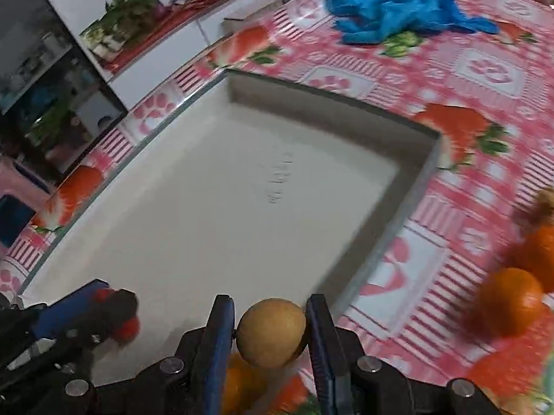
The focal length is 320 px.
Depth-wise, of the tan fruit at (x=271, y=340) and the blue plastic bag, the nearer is the tan fruit.
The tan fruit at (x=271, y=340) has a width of 2.4 cm.
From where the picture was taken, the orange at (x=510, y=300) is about 11.8 cm away.
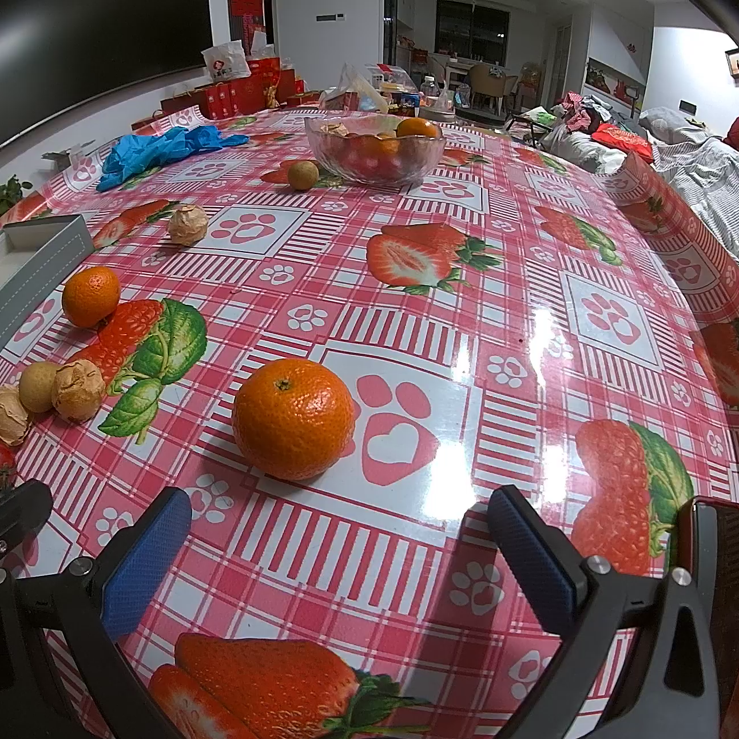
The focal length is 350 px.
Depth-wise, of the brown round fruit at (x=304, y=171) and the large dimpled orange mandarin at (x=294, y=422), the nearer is the large dimpled orange mandarin.
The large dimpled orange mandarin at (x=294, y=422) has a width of 3.6 cm.
